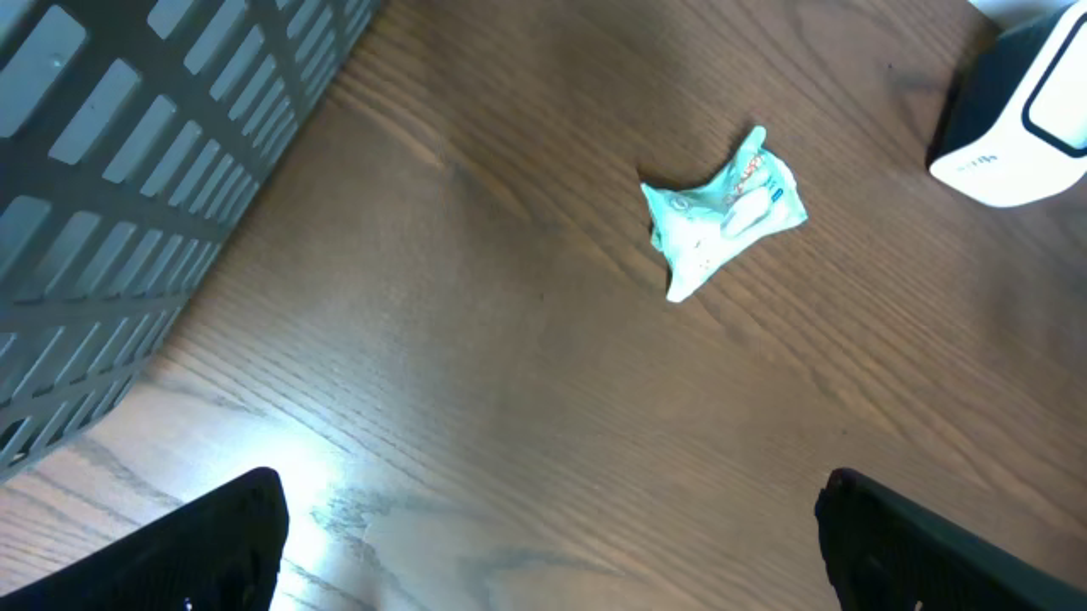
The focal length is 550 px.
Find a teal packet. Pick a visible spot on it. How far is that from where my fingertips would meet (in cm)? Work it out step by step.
Where the fingertips would meet: pixel (541, 502), depth ~ 9.5 cm
Teal packet: pixel (715, 218), depth ~ 36.1 cm
Forward = object depth - fingertip depth = 36.1 - 9.5 = 26.6 cm
Right of the fingertips ~ 11.1 cm
Down from the fingertips ~ -9.2 cm
Distance = sqrt(forward**2 + right**2 + down**2) = sqrt(26.6**2 + 11.1**2 + (-9.2)**2) = 30.3 cm
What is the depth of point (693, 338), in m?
0.39
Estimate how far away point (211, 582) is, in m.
0.08
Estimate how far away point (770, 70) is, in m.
0.41
